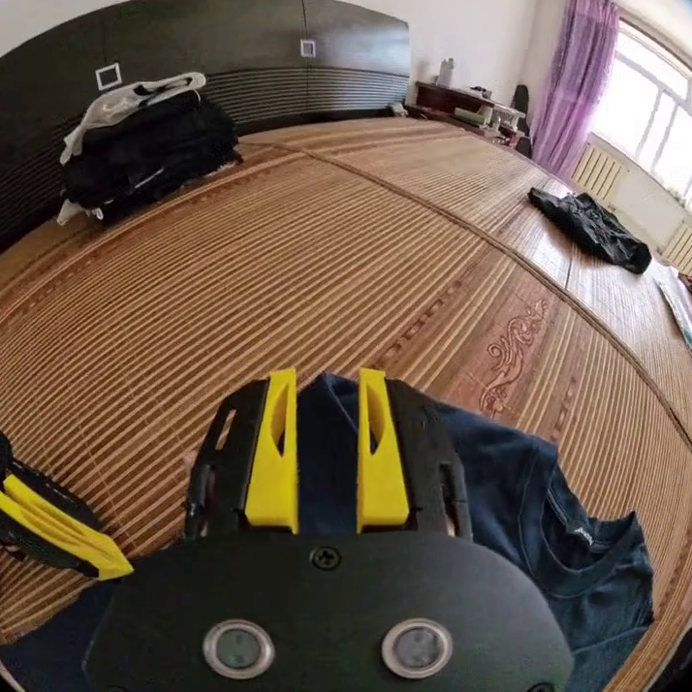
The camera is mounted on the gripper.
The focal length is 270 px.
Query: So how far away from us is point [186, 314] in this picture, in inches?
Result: 12 in
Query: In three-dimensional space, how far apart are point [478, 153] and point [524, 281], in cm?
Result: 81 cm
